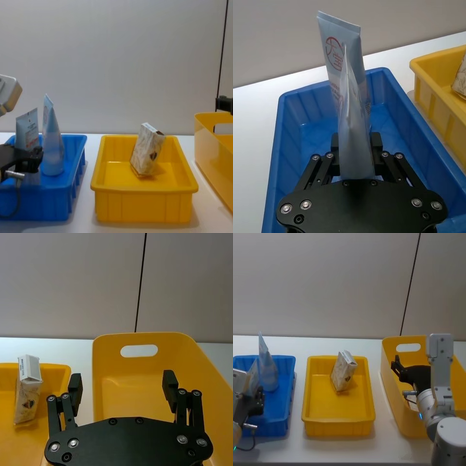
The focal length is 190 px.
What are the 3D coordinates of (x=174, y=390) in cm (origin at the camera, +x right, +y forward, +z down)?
(4.8, 16.0, 3.4)

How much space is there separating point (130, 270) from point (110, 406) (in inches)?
12.59

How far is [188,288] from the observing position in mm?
485

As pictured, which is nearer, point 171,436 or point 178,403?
point 171,436

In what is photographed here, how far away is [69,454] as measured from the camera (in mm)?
105

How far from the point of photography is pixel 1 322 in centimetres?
54.1

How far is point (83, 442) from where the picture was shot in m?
0.109

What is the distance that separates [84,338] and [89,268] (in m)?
0.210

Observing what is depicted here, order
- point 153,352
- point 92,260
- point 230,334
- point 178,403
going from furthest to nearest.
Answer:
point 230,334, point 153,352, point 92,260, point 178,403

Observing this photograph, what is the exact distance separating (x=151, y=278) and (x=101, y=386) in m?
0.290

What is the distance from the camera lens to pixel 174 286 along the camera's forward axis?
48.4cm

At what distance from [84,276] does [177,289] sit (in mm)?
236

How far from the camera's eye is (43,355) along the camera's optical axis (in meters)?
0.504

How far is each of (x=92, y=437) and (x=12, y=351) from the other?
0.483 meters

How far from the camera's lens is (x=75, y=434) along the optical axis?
11.3cm

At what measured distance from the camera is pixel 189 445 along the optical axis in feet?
0.344

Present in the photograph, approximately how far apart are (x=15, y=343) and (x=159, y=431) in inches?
20.93

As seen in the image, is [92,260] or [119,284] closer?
[92,260]

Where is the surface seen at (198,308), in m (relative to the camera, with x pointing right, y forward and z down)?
(0.228, 0.527, -0.115)

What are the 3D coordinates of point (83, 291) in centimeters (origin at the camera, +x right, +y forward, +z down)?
(-8.6, 49.2, -15.0)

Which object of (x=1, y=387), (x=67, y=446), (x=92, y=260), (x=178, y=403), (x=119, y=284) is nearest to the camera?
(x=67, y=446)

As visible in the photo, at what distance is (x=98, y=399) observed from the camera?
39.2 cm
